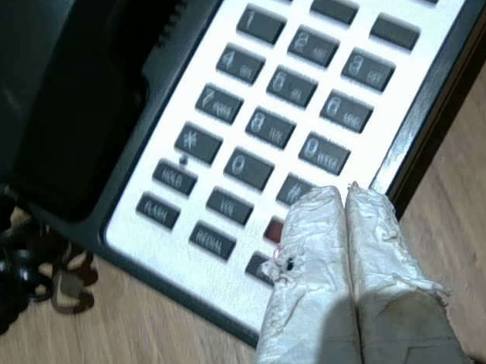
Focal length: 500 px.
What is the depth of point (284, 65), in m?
0.165
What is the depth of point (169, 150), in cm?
16.8
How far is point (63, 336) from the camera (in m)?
0.194
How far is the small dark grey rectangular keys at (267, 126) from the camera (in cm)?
17.0
